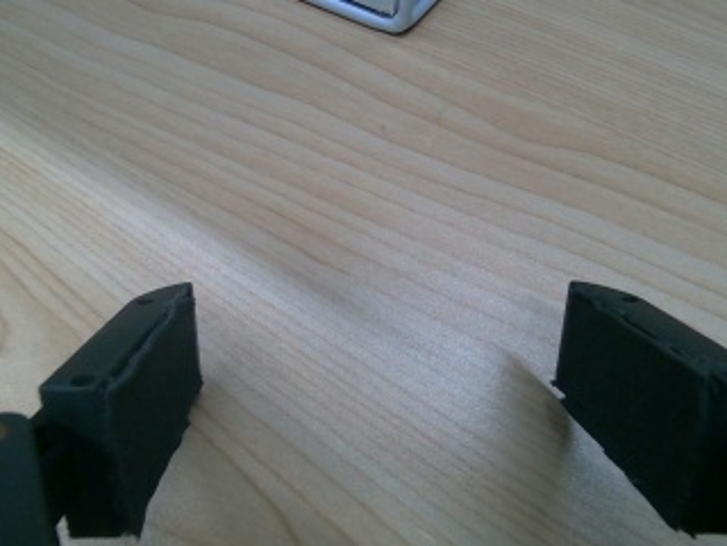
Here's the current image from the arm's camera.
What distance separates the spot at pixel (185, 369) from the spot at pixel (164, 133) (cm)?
8.2 centimetres
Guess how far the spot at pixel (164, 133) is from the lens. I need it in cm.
13.6 centimetres
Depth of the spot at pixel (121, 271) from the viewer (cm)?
11.3 centimetres
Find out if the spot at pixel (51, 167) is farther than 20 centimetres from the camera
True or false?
False
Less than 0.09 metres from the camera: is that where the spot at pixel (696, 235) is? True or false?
False
